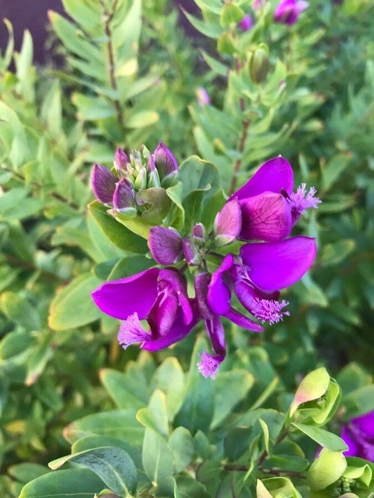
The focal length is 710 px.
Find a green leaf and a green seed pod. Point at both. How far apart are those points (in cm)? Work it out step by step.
Green leaf: at (196, 395), depth: about 19.5 cm
Green seed pod: at (259, 64), depth: about 19.9 cm
Gap in the image plane: about 9.4 cm
Depth gap = 19.9 - 19.5 = 0.4 cm
Distance = sqrt(gap in the image plane^2 + depth gap^2) = sqrt(9.4^2 + 0.4^2) = 9.4 cm
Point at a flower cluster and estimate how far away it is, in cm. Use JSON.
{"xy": [220, 280], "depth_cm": 15.3}
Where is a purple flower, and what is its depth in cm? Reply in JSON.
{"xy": [260, 276], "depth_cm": 15.8}
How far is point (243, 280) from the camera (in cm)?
15.7
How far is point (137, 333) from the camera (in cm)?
15.2
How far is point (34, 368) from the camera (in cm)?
24.4
